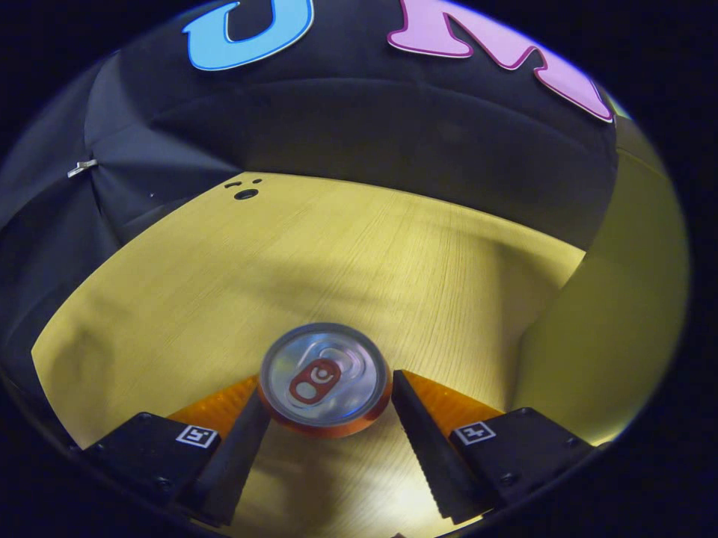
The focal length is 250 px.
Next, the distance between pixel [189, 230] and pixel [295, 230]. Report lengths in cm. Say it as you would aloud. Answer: twenty-two centimetres
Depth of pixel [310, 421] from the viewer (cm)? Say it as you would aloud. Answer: eight centimetres
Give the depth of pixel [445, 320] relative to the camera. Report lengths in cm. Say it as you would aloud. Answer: twenty-five centimetres
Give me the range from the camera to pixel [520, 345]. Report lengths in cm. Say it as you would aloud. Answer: twenty-two centimetres
